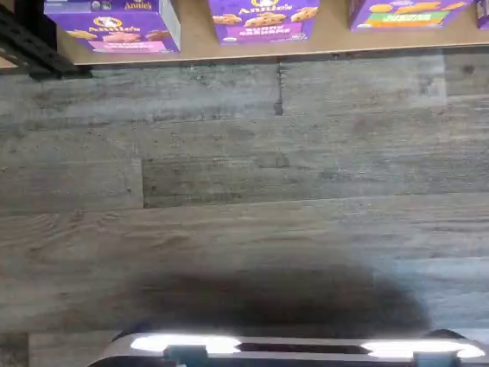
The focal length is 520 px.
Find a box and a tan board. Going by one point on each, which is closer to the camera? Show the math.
Box: at (115, 14), depth ~ 62.2 cm
Tan board: at (332, 37), depth ~ 80.0 cm
Depths: 62.2 < 80.0
Closer to the camera: box
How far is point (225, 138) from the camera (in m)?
0.867
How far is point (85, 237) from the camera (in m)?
0.874
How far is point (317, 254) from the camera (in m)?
0.839
